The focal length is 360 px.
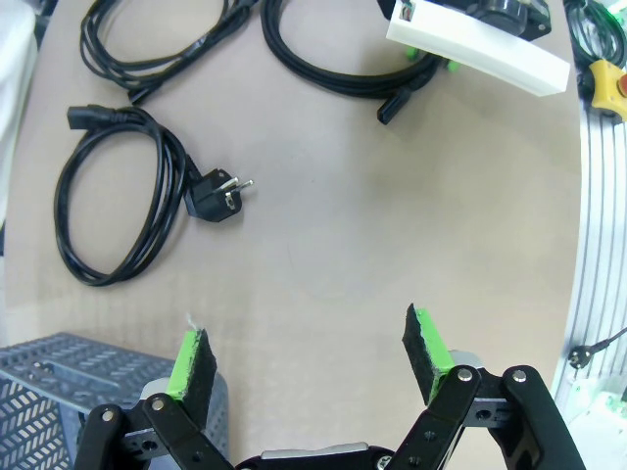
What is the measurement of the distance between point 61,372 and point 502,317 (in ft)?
1.200

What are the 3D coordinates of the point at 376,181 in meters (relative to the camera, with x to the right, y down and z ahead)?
(0.049, -0.047, 0.277)

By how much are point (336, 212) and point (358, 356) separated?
0.390 ft

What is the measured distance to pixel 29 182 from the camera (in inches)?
11.43

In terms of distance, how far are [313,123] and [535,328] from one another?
267 millimetres

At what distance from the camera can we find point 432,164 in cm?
27.4

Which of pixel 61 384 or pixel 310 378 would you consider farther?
pixel 310 378

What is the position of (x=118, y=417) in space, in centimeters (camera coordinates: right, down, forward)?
(-5.5, 5.0, 8.1)

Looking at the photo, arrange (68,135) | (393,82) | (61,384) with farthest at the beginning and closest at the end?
1. (68,135)
2. (393,82)
3. (61,384)

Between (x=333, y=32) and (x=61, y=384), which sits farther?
(x=333, y=32)

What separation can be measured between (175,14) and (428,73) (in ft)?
0.802

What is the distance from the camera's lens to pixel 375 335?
0.918ft

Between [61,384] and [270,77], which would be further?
[270,77]

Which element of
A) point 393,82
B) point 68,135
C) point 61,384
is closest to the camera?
point 61,384

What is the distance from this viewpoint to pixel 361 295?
27.9 cm

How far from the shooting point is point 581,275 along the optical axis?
0.409 m

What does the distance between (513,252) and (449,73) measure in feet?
0.539

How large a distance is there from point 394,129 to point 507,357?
22.4 cm

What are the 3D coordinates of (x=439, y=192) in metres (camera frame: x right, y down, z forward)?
(0.101, -0.039, 0.275)

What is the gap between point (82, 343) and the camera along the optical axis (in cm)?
27.6

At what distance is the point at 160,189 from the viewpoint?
26.2 centimetres

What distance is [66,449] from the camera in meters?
0.288

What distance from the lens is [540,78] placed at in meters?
0.109
